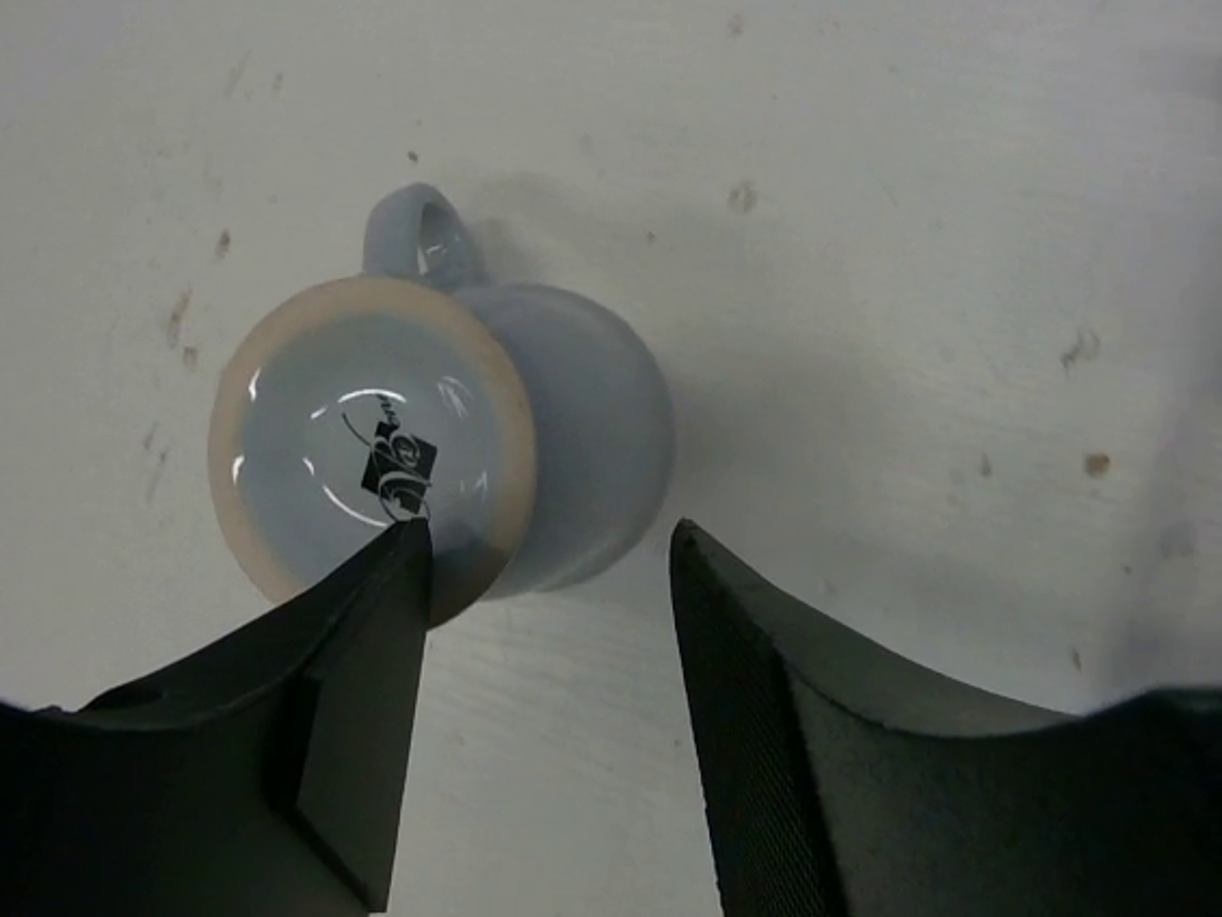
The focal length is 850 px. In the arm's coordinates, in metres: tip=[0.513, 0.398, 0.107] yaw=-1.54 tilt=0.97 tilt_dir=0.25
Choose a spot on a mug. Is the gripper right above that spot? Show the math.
Mug: pixel (440, 444)
Going straight down, the gripper lands at: (545, 526)
Gap right in the image ≈ -0.017 m
Gap up in the image ≈ 0.015 m
Image right, in the arm's axes = (cos(yaw), sin(yaw)) = (cos(-1.54), sin(-1.54)) = (0.031, -1.000)
Image up, in the arm's axes = (-sin(yaw), cos(yaw)) = (1.000, 0.031)
Move = gap right * image right + gap up * image up = -0.017 * (0.031, -1.000) + 0.015 * (1.000, 0.031) = (0.014, 0.017) m
Goal = tip + move = (0.513, 0.398) + (0.014, 0.017) = (0.527, 0.415) m
Distance to move = sqrt(0.014^2 + 0.017^2) = 0.022 m
Lined up (within 0.02 m)? 0.022 >= 0.02, so no
